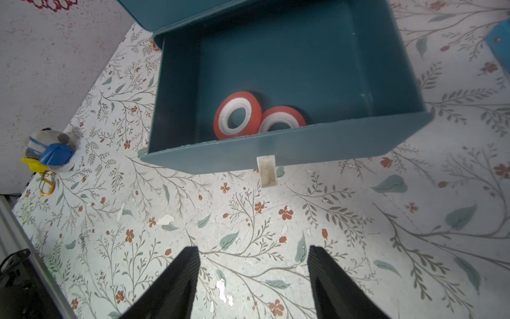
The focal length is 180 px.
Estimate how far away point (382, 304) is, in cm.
17.6
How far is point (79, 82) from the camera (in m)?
0.514
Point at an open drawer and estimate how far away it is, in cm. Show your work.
Location: (275, 149)
Edge pixels: (158, 87), (410, 63)
Span in pixels = sqrt((410 - 158)**2 + (87 - 63)**2) = 253 px
Physical span ~ 18.7 cm
Depth = focal length * physical span / span in pixels = 180 * 18.7 / 253 = 13.3 cm
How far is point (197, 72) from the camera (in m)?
0.204
